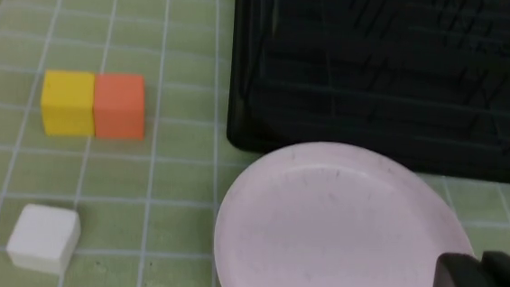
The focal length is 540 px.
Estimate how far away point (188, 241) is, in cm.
39.0
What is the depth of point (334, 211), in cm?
42.8
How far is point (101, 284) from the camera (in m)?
0.360
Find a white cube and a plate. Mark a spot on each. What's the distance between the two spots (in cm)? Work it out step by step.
White cube: at (42, 239), depth ~ 34.3 cm
Plate: at (331, 247), depth ~ 40.7 cm
Offset in the image plane ~ 18.9 cm
Depth offset = 40.7 - 34.3 = 6.4 cm
Straight-line distance = sqrt(offset in the image plane**2 + depth offset**2) = sqrt(18.9**2 + 6.4**2) = 20.0 cm
